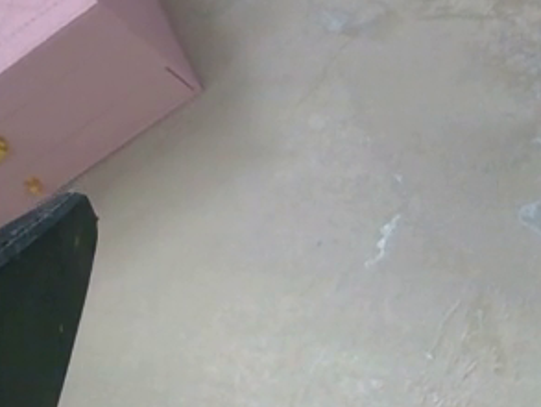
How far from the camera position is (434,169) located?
40.4 cm

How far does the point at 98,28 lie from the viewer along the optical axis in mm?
406

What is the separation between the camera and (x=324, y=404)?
395 millimetres

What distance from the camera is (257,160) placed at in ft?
1.479

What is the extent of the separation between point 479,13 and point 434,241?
12.7cm

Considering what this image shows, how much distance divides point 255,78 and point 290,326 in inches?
5.78

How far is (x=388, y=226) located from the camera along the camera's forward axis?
40.6cm

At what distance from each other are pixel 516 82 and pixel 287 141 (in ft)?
0.421

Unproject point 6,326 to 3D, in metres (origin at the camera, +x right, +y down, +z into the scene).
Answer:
(-0.036, 0.017, 0.115)

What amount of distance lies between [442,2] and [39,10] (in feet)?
0.698

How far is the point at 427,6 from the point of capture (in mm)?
433

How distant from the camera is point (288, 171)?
0.441 m

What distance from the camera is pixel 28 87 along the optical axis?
421 millimetres

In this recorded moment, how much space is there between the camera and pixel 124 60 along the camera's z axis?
0.432 metres

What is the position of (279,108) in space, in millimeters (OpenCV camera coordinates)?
(6, -54, 454)

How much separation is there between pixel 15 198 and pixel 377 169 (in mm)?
220

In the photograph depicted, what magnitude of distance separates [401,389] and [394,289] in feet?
0.155

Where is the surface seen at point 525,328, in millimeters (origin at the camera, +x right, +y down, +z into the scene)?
(116, 56, 363)
